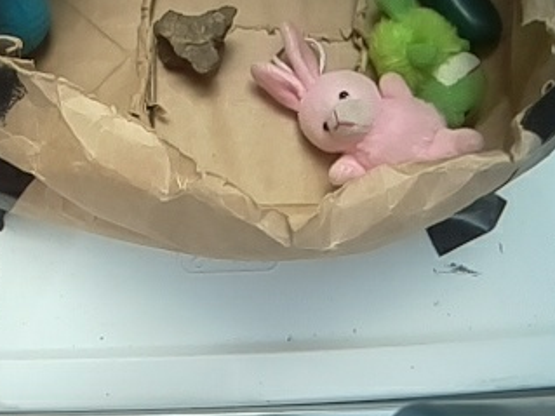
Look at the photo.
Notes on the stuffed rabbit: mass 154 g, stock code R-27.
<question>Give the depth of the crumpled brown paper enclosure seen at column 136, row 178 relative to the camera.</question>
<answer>approximately 16.3 cm</answer>
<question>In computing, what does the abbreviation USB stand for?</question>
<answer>Universal Serial Bus</answer>
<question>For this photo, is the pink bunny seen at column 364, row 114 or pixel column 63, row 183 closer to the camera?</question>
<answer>pixel column 63, row 183</answer>
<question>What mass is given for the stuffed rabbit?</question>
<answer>The stuffed rabbit's mass is given as 154 g.</answer>
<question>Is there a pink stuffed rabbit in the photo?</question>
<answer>Yes, there is.</answer>
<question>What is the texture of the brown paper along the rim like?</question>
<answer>It is wrinkled and creased.</answer>
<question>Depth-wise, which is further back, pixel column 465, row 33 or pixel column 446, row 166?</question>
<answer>pixel column 465, row 33</answer>
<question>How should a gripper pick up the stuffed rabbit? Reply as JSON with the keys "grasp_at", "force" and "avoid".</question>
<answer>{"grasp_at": "the middle of the body", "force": "gentle", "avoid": "pulling on the ears"}</answer>
